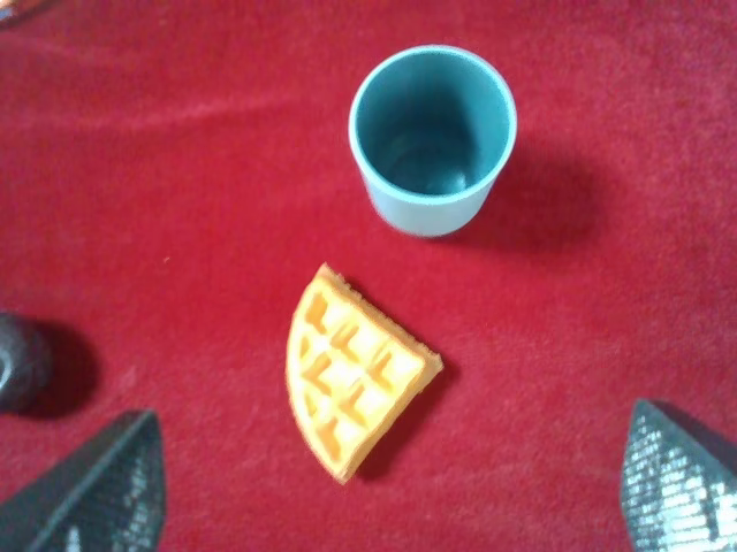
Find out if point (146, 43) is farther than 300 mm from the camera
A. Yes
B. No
A. Yes

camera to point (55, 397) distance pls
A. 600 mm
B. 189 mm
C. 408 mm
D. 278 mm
C. 408 mm

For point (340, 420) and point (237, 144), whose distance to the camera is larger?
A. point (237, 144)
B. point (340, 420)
A. point (237, 144)

